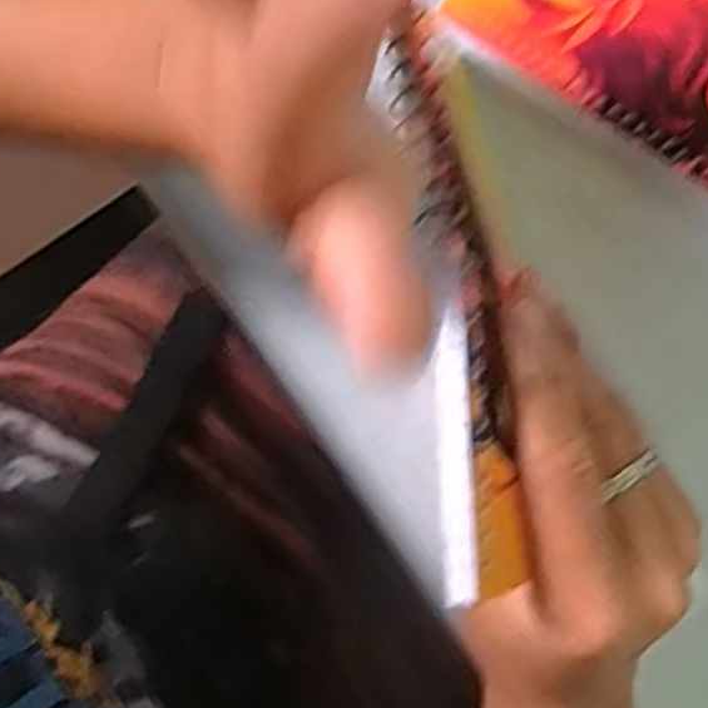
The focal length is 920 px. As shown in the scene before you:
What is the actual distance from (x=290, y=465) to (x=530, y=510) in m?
0.275

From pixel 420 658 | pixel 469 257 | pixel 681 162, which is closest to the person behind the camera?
pixel 469 257

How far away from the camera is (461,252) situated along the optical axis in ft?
0.698

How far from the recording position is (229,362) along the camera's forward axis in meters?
0.493

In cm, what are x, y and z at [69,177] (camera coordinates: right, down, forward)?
(-17.9, -11.6, 61.0)

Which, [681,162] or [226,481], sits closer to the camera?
[681,162]

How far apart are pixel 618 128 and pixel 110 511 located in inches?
10.87

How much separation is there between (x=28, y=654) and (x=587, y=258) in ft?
0.742

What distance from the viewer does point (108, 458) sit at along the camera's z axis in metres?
0.449

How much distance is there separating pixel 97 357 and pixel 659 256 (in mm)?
297

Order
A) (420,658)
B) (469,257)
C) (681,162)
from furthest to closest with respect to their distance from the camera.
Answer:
1. (420,658)
2. (681,162)
3. (469,257)

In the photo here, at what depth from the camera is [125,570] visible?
0.423 metres

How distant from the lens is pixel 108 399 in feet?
1.568

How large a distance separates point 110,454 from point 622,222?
0.850 ft

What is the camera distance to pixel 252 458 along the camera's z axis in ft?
1.565

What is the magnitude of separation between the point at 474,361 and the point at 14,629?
0.157 metres

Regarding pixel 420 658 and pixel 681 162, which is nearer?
pixel 681 162

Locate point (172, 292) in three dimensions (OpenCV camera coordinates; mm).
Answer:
(-98, -36, 525)

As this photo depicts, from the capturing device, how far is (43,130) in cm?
25.3

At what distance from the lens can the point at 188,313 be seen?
0.509 m

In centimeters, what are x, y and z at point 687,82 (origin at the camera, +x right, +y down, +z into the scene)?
(13.2, -10.8, 34.4)

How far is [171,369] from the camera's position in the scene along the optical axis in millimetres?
484

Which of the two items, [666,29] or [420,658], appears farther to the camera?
[420,658]
